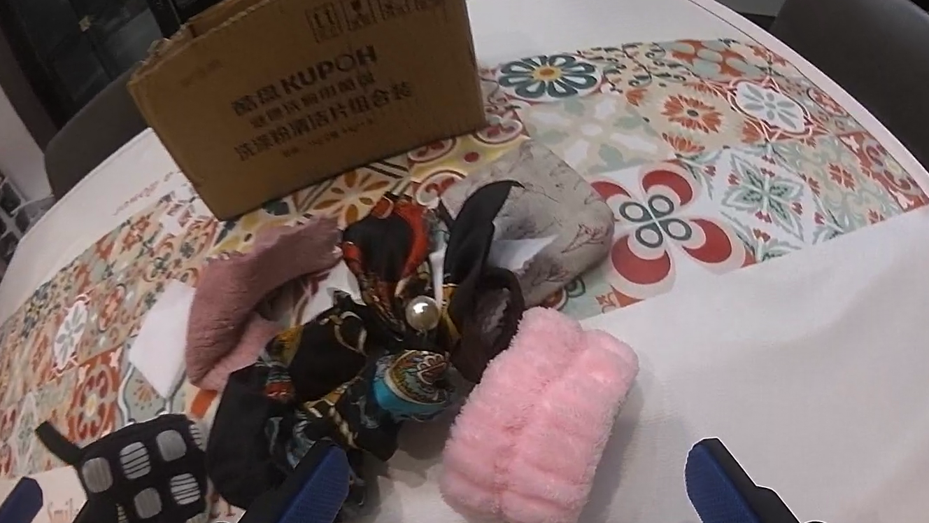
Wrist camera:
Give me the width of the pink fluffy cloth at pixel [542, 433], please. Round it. Around 0.05 m.
